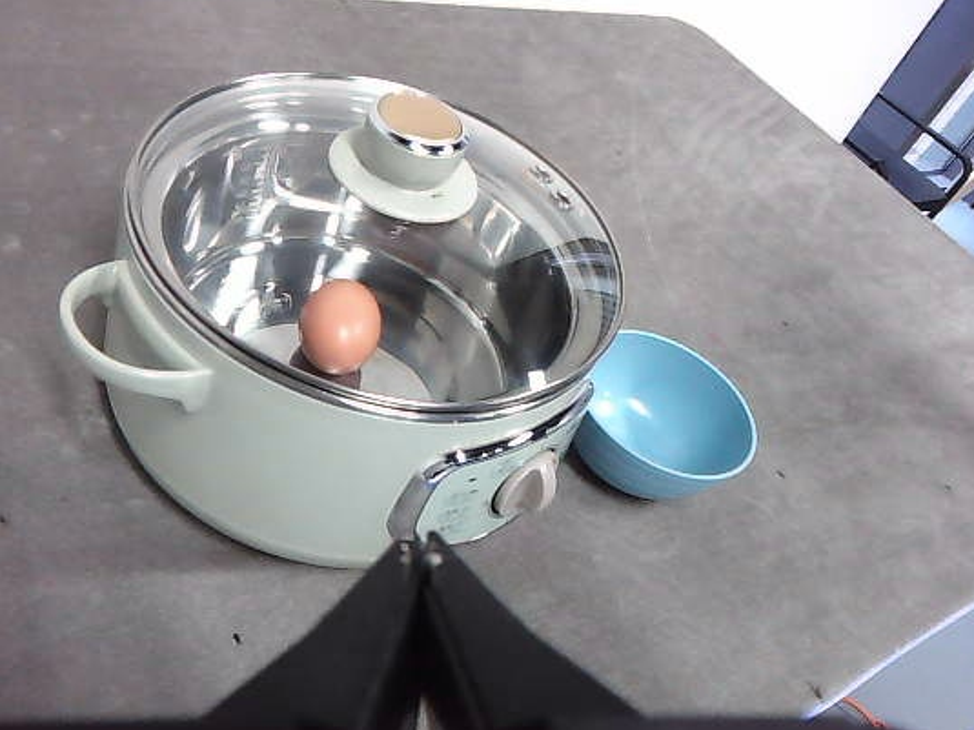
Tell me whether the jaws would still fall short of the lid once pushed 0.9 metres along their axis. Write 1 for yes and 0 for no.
0
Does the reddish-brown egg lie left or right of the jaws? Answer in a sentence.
Relative to my fingers, the reddish-brown egg is on my left.
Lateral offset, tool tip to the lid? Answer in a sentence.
The off-center distance of the lid from the gripper centerline is 0.055 metres right.
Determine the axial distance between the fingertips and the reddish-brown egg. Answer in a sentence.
The fingertips would come level with the reddish-brown egg after a forward move of 0.287 metres.
